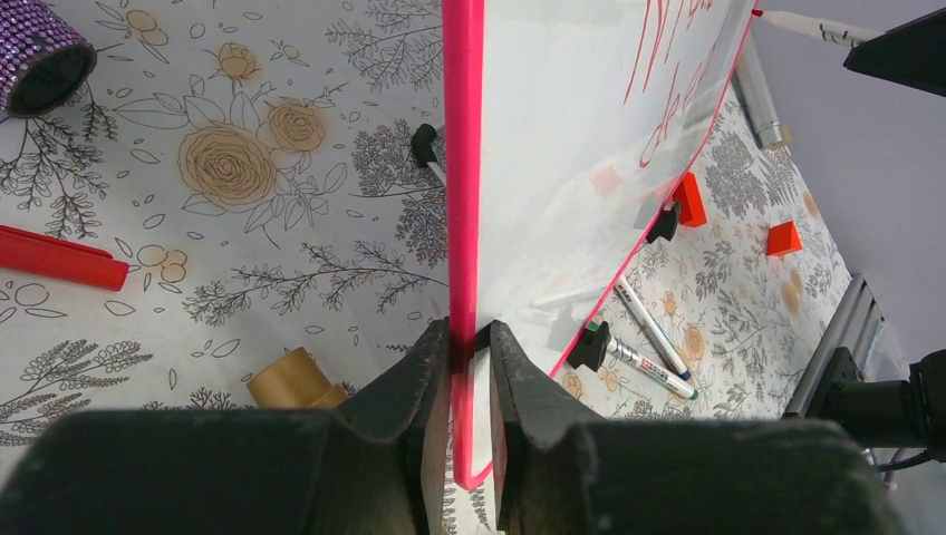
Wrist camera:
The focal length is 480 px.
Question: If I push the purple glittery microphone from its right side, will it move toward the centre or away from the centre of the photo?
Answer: Away from the centre

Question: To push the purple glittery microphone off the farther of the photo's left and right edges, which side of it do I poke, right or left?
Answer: Left

